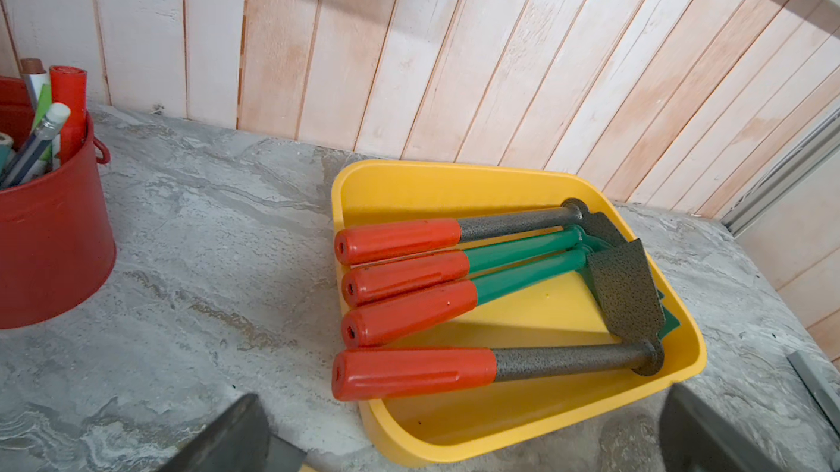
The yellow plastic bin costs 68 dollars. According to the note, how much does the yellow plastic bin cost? 68 dollars
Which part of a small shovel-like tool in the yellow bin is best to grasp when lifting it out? Its red handle
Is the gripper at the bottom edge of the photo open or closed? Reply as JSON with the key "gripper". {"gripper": "open"}
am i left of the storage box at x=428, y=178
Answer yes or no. No.
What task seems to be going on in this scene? Small hand tools seem to be being put into or taken out of a bin.
